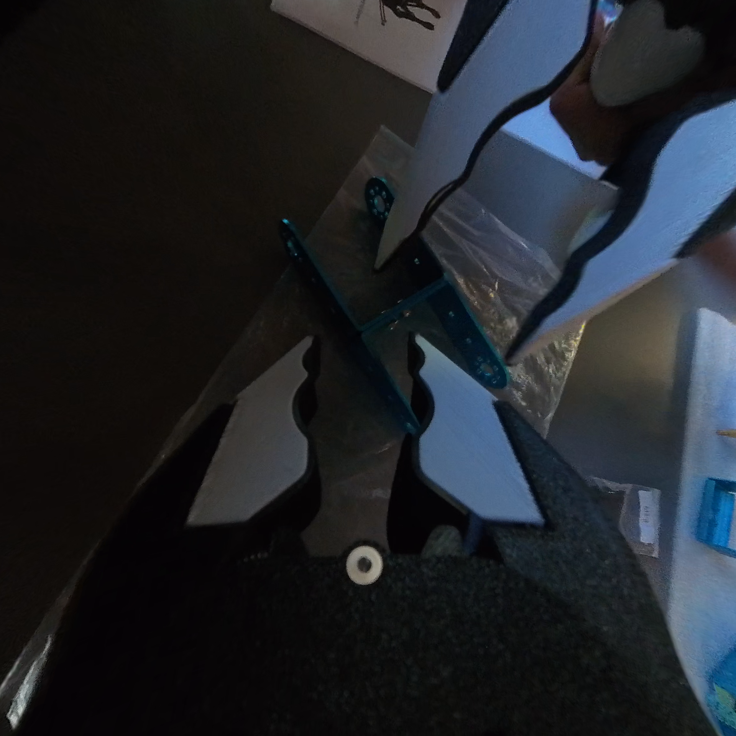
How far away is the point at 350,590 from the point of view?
49mm

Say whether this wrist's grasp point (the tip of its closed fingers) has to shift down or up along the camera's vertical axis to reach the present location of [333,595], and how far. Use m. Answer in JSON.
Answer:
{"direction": "down", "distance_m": 0.050}

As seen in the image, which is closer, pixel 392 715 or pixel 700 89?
pixel 392 715

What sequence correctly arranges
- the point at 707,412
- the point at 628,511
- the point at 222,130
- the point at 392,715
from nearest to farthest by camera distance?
the point at 392,715, the point at 222,130, the point at 628,511, the point at 707,412

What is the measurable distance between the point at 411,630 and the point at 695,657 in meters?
0.28

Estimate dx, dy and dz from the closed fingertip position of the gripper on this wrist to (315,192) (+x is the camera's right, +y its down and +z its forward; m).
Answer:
(-0.028, -0.080, 0.015)

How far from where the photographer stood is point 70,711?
0.04 m

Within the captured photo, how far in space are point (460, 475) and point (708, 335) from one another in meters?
0.29

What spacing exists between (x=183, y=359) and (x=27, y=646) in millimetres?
116

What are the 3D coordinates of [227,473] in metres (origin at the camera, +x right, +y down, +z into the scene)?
(-0.032, 0.024, 0.071)

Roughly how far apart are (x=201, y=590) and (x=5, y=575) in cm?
13.2

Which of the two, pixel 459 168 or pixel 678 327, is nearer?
pixel 459 168

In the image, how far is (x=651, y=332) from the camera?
0.22 m

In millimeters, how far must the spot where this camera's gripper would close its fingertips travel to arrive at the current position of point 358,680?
125

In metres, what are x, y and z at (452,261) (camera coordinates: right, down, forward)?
(0.050, -0.064, 0.185)

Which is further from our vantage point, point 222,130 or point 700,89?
point 222,130

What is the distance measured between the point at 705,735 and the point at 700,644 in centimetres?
25.6

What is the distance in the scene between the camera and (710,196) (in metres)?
0.09

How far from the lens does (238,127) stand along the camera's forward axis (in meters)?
0.16

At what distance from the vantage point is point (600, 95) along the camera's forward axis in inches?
4.53

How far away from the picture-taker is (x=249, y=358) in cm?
14.7

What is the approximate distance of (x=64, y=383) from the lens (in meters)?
0.13

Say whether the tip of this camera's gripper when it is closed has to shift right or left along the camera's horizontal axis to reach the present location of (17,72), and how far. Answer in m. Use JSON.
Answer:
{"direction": "left", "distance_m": 0.155}

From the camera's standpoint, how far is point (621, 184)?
0.11m

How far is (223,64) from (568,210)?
22.8 centimetres

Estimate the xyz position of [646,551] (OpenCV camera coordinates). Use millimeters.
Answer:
(172, 113, 191)

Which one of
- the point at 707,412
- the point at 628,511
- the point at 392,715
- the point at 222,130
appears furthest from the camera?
the point at 707,412
